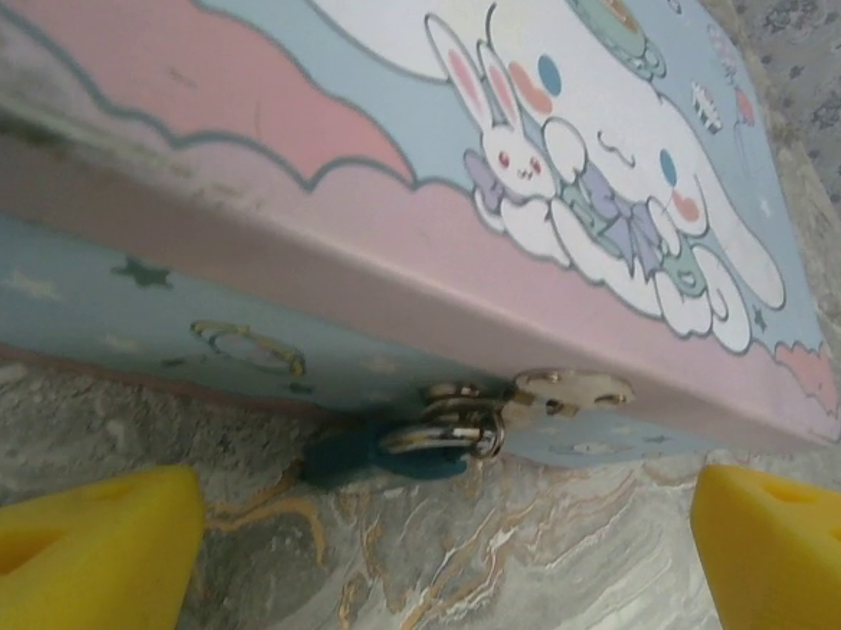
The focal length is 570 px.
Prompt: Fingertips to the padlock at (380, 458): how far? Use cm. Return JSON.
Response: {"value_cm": 1.7}

